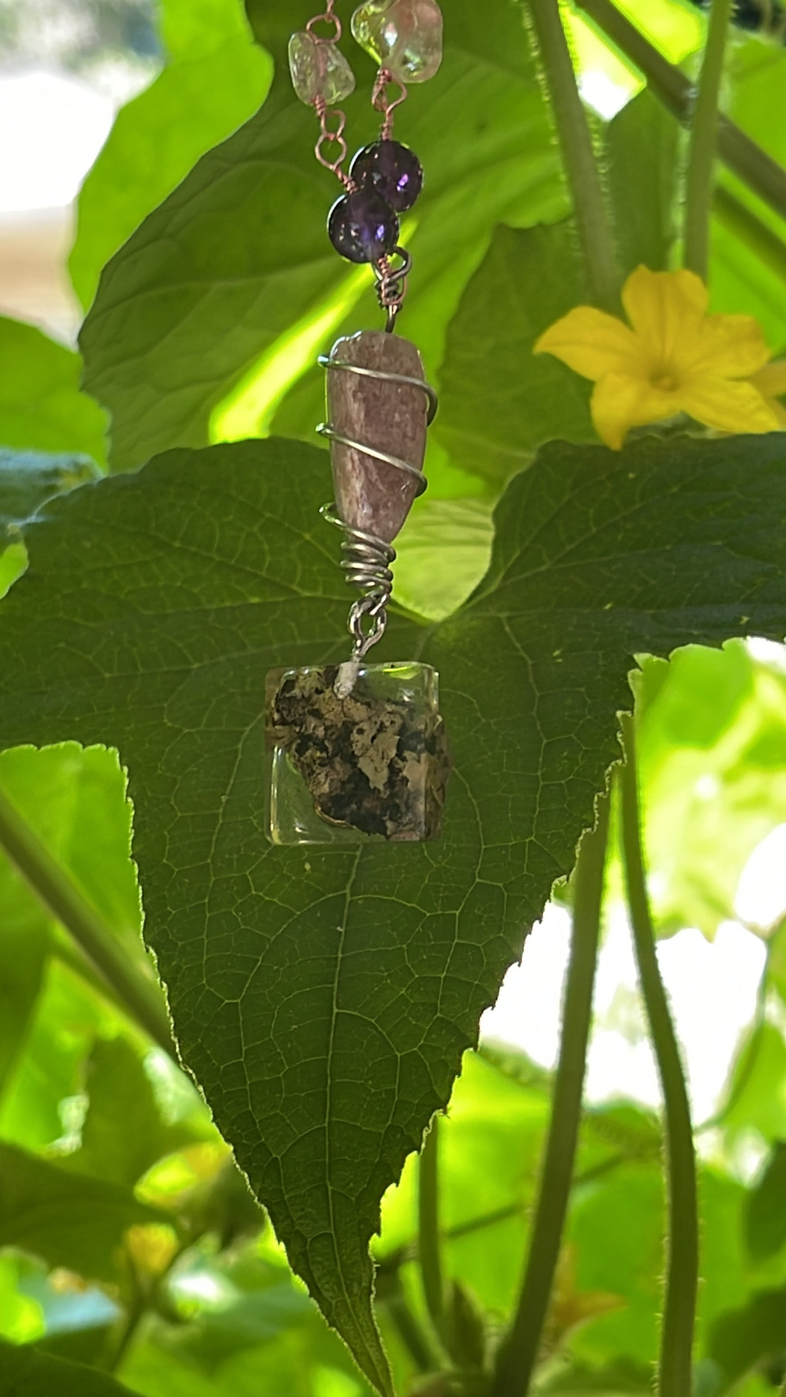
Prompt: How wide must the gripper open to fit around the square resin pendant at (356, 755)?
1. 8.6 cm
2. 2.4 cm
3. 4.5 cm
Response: 2. 2.4 cm

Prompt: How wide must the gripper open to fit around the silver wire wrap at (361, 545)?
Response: 1.2 cm

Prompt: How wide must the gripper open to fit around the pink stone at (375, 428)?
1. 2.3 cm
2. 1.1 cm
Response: 2. 1.1 cm

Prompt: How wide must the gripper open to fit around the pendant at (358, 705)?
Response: 1.8 cm

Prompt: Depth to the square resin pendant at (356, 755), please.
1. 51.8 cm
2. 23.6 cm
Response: 2. 23.6 cm

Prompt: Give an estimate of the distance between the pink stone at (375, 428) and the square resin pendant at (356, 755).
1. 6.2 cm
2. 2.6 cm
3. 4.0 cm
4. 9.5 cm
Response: 3. 4.0 cm

